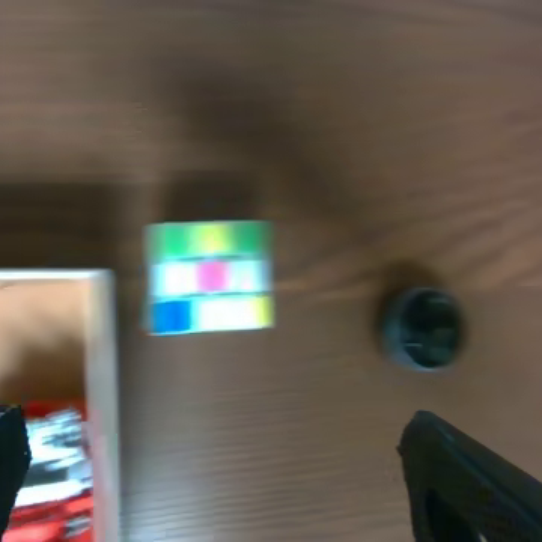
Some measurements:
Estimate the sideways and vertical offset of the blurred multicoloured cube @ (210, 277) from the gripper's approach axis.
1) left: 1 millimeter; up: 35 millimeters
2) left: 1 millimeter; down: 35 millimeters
2)
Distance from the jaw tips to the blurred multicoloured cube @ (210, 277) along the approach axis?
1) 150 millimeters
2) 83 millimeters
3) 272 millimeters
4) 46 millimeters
1)
